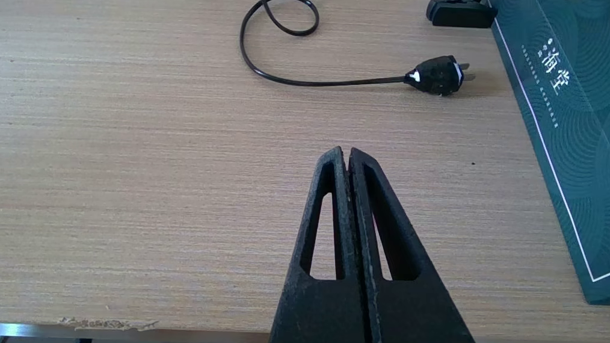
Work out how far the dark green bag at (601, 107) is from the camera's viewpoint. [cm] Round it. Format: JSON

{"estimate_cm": 25}

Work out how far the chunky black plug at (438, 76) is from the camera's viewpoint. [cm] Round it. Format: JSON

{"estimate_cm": 33}

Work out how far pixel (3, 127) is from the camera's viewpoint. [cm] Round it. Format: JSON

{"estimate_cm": 32}

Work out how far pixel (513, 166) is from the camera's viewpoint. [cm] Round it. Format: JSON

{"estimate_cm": 31}

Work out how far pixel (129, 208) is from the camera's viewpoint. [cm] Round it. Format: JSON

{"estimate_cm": 28}

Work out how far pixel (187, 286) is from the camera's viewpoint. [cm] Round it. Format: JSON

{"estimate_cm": 26}

